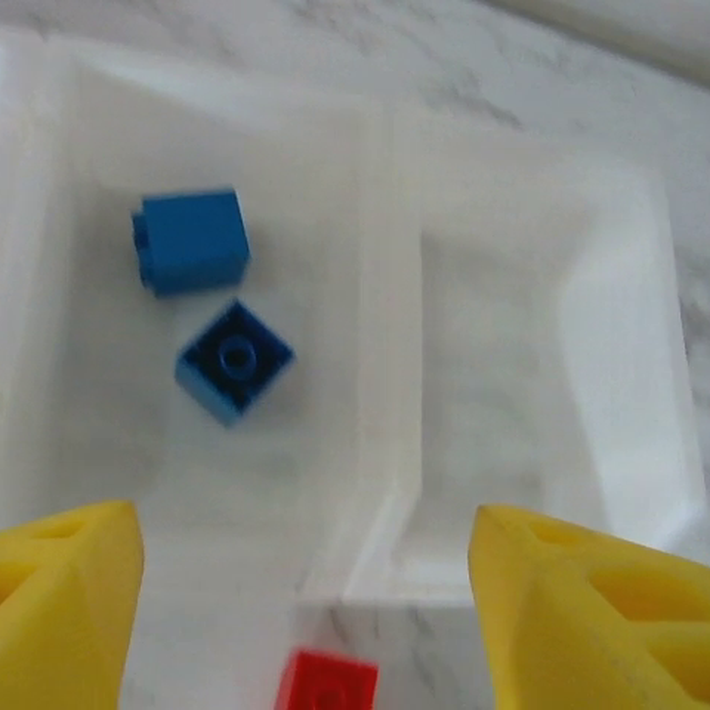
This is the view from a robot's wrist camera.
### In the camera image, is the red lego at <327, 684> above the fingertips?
No.

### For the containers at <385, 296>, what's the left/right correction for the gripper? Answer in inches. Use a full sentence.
With respect to the gripper tips, the lateral displacement of the containers at <385, 296> is 1.0 in to the right.

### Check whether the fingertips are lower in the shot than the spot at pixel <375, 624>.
No.

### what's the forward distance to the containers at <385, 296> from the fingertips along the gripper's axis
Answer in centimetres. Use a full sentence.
In the pointing direction, the distance still to close between the jaws and the containers at <385, 296> is 10.8 cm.

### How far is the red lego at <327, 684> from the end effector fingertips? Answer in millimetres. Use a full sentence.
The red lego at <327, 684> lies roughly 149 mm from the fingertips.

